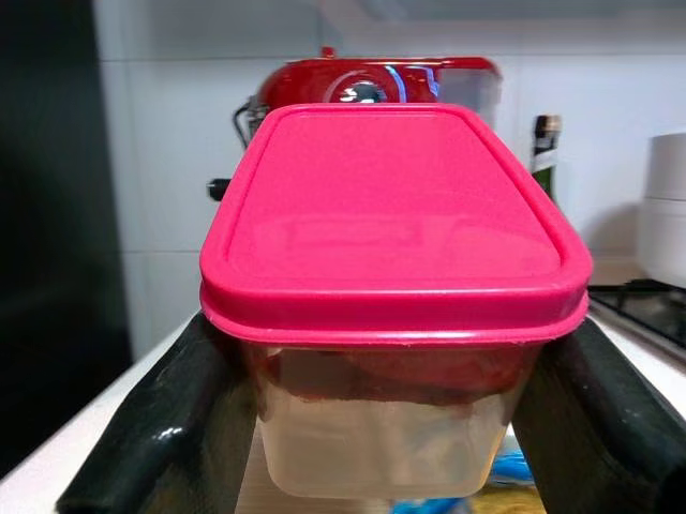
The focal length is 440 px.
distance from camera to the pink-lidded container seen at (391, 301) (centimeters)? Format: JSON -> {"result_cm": 6.0}
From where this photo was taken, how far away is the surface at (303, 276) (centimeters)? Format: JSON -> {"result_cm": 6.3}
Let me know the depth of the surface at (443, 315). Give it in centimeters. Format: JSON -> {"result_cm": 6.2}
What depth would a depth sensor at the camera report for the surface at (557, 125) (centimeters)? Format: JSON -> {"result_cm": 53.7}
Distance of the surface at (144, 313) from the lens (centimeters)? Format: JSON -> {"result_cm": 68.5}
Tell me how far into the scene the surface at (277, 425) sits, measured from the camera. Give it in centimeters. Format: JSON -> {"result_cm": 8.5}
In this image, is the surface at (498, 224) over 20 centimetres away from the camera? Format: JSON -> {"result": false}
